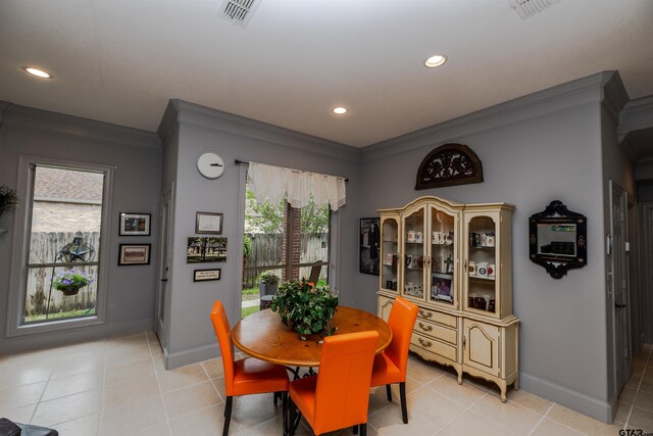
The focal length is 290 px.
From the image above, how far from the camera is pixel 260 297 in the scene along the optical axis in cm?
397

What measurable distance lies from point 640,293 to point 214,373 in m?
5.67

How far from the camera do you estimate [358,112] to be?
3350 millimetres

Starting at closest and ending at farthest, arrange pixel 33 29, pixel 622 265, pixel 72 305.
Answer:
1. pixel 33 29
2. pixel 622 265
3. pixel 72 305

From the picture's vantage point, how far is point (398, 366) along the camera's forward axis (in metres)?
2.33

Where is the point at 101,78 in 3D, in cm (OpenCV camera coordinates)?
(-212, -132, 270)

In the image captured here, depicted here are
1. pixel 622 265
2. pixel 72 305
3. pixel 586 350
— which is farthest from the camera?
pixel 72 305

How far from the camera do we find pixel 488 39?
204 cm

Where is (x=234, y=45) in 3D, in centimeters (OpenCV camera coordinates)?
(-70, -130, 216)

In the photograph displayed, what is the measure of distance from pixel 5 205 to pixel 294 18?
3.97 m

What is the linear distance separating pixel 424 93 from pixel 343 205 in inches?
86.2

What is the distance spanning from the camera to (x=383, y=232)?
4004mm

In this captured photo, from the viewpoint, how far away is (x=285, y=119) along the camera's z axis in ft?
11.8

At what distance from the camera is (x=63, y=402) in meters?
2.47

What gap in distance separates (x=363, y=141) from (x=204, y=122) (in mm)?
2249

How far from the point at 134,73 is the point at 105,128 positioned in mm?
1861

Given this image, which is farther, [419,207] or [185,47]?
[419,207]

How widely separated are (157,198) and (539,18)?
4.78 meters

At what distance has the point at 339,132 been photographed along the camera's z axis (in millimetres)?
4023

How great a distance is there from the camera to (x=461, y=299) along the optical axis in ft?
9.80

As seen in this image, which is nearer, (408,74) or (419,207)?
(408,74)

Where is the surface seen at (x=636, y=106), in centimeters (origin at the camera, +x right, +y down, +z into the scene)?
(301, -108, 279)
